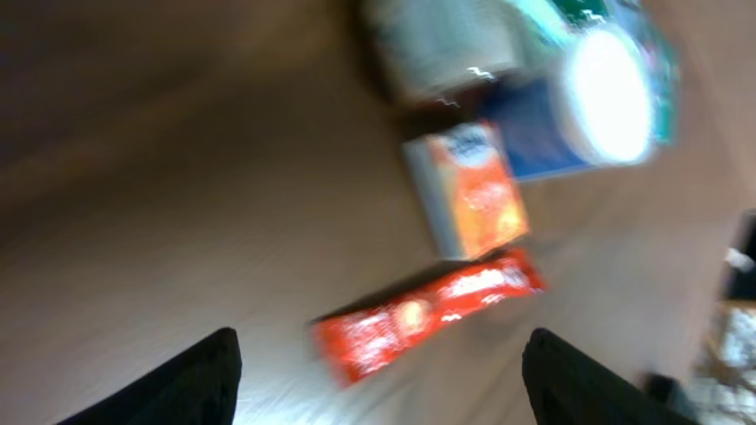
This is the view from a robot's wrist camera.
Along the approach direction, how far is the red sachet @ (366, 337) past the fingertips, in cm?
About 7.5cm
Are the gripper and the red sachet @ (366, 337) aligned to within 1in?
No
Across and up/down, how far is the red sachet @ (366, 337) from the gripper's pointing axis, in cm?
0.6cm left; 6.9cm down
